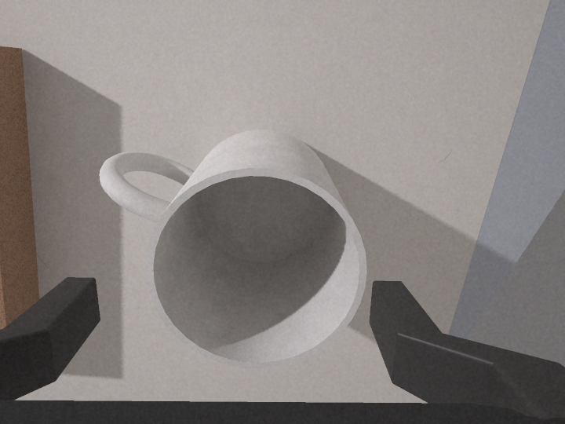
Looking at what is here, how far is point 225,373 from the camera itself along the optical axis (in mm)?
315

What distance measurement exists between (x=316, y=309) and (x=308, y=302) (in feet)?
0.039

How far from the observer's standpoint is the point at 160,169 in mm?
235

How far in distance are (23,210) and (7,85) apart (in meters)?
0.073

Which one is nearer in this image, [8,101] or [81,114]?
[8,101]

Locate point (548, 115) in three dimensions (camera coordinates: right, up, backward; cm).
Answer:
(16.0, 5.8, -26.2)

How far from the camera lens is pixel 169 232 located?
0.646 ft

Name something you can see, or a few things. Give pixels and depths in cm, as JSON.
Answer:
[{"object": "mug", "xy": [248, 249], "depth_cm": 28.1}]

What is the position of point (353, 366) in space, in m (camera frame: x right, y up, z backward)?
(0.051, -0.111, -0.315)

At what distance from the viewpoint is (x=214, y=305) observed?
0.718 feet

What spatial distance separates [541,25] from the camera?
246 millimetres

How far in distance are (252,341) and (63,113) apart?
0.172 metres

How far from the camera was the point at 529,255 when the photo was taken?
103.2cm

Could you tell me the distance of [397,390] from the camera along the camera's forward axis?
0.323 metres

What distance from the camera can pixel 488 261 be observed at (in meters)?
0.292

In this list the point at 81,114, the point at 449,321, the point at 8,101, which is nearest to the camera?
the point at 8,101

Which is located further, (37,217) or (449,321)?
(449,321)

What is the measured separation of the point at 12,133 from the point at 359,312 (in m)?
0.239
